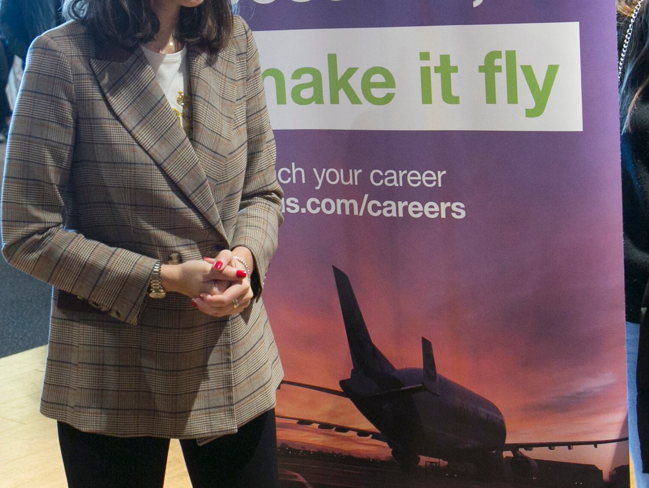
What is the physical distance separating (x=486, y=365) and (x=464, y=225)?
27cm

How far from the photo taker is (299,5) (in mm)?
2151

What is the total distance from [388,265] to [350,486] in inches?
17.6

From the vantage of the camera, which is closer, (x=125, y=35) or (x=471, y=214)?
(x=125, y=35)

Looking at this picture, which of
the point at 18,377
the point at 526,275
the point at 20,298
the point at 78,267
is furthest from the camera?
the point at 20,298

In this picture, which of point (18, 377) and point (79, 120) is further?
point (18, 377)

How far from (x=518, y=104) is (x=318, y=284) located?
1.71 ft

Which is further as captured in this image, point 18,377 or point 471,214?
point 18,377

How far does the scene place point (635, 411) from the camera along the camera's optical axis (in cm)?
213

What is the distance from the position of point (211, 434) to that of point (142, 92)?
54 cm

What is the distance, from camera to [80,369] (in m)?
1.78

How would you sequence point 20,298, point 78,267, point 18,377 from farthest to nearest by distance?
1. point 20,298
2. point 18,377
3. point 78,267

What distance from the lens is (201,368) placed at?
1.80 meters

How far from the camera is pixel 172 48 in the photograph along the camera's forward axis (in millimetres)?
1884

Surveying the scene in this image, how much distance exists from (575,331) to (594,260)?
0.45ft

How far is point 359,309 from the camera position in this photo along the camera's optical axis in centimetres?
223

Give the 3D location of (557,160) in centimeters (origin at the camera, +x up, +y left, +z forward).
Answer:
(15, -40, 203)

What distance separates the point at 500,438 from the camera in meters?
2.18

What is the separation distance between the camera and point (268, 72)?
2202 mm

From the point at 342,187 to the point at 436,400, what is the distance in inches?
17.3

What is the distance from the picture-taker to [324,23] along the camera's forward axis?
2141 millimetres

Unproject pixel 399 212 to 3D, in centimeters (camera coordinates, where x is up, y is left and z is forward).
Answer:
(6, -14, 216)

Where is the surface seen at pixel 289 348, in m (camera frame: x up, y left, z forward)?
(-0.21, 0.07, 2.30)
